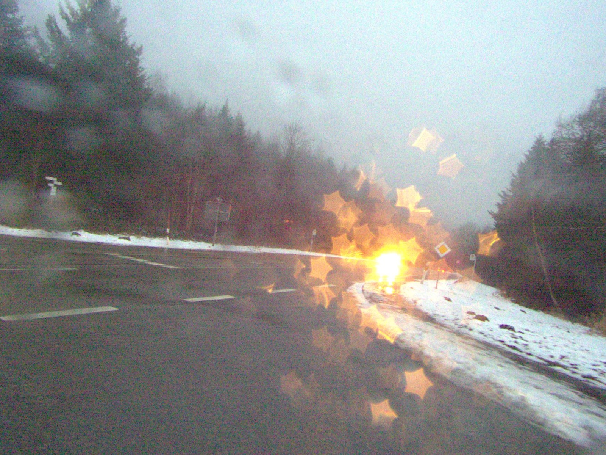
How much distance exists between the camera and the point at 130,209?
112ft

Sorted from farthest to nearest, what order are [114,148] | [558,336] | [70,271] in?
[114,148]
[558,336]
[70,271]

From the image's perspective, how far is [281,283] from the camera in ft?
39.6

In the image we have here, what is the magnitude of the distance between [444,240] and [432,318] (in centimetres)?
956

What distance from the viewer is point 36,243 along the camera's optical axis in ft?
44.9

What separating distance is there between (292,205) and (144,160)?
25023 millimetres

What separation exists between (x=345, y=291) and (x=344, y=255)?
168 feet

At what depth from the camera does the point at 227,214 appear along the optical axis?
91.0ft

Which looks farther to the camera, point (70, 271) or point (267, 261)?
point (267, 261)

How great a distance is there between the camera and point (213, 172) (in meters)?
33.0

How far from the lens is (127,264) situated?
37.7 ft

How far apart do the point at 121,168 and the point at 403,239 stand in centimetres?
2734

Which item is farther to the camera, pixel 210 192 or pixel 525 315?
pixel 210 192

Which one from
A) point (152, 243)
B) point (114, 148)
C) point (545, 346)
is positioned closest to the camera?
point (545, 346)

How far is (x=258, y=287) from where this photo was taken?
10428mm

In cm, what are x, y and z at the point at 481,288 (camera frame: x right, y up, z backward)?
(1293, -425, -2660)

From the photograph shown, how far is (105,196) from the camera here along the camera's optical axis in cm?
3323

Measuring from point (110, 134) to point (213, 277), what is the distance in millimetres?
27762

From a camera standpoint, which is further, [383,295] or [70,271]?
[383,295]

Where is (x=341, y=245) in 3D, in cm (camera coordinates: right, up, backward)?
(751, -345, -7248)

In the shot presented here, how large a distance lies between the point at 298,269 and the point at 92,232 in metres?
13.6

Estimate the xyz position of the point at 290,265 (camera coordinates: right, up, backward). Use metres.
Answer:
(-0.67, -2.03, -20.63)

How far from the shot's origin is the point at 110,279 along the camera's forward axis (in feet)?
28.3
